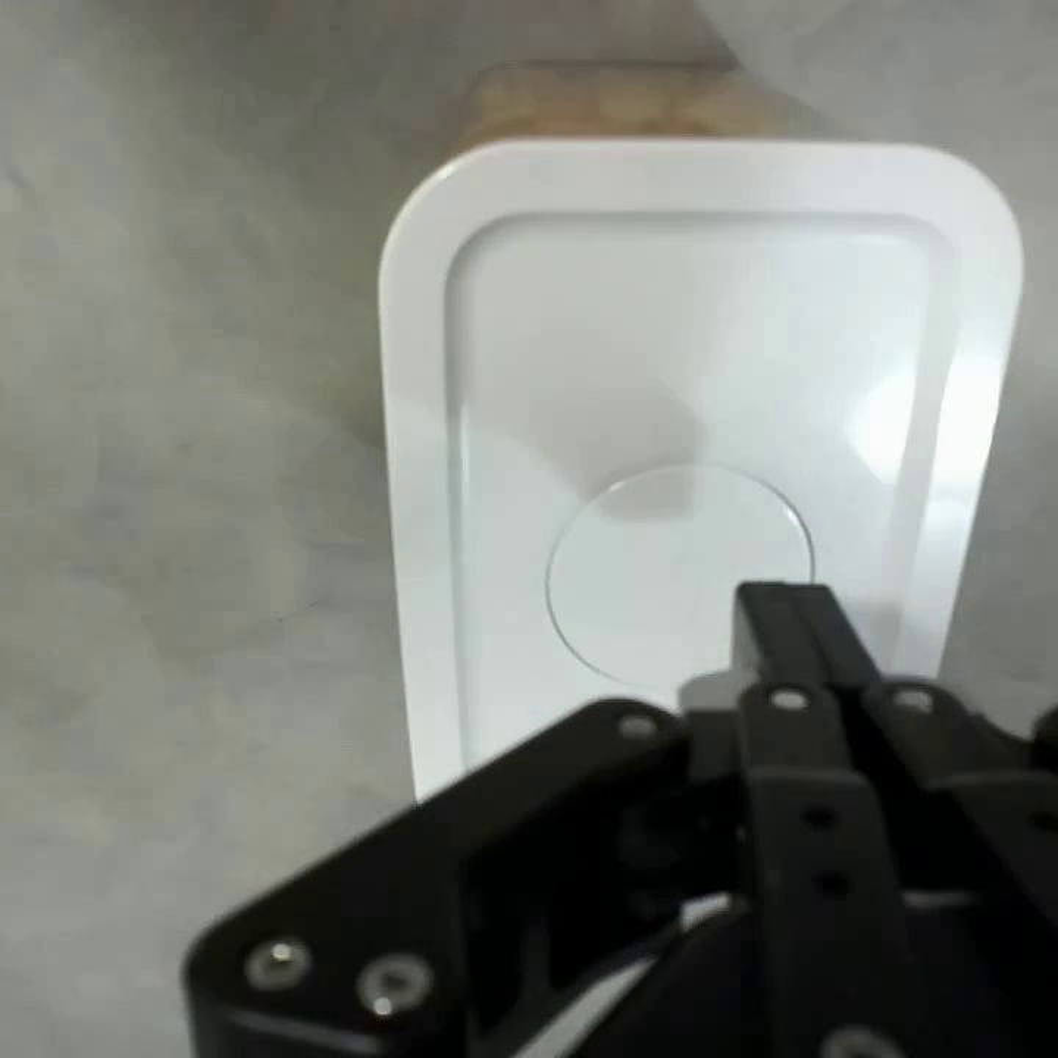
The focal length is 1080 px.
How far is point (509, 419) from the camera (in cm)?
18.8
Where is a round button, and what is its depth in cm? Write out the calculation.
Position in the image: (688, 531)
Endpoints: (583, 660), (757, 481)
Size in the image = sqrt((757 - 583)^2 + (660 - 481)^2) = 250 px
Physical size ≈ 4.9 cm
Depth = focal length * physical size / size in the image = 1080 * 4.9 / 250 = 21.2 cm
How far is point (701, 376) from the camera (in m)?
0.186
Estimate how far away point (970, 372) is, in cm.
18.4
